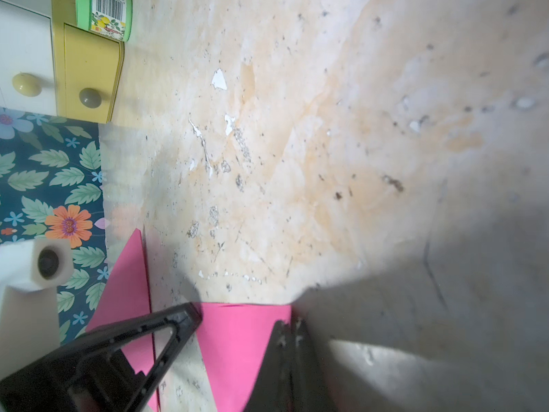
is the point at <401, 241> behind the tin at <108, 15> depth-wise no
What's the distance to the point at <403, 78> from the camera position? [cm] 6.4cm
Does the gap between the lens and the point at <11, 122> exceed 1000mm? no
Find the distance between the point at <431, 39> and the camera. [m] 0.058m
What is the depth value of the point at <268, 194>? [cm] 11.2cm
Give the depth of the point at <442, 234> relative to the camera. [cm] 5.9cm
